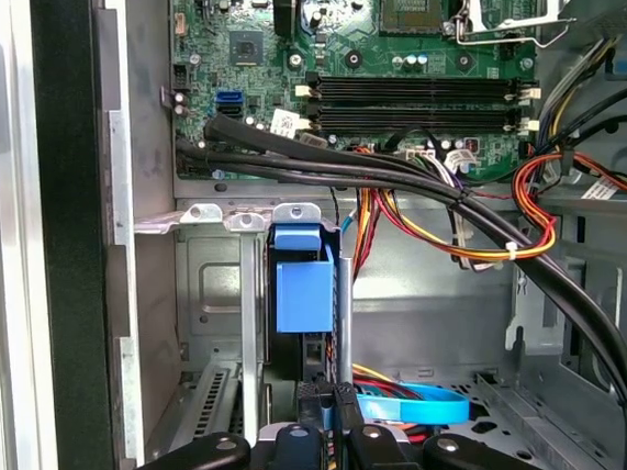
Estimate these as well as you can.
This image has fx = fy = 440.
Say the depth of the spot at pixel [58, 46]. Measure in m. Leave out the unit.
0.130
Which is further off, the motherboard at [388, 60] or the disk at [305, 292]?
motherboard
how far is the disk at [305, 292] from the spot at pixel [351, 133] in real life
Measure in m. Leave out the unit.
0.159
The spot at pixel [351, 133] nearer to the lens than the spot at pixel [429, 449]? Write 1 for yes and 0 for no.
0
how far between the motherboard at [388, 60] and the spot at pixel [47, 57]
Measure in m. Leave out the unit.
0.217
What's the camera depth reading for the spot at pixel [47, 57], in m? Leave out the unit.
0.130
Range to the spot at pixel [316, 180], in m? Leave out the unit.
0.227
